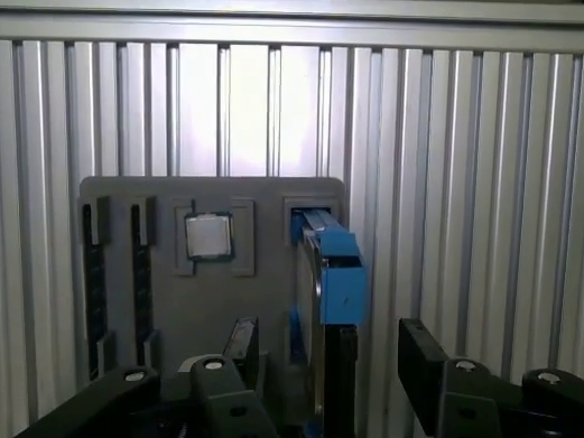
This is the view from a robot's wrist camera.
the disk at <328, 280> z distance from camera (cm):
19.8
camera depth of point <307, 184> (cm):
34.5
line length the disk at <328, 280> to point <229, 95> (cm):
20.1
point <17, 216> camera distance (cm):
35.3
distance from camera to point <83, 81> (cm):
34.0
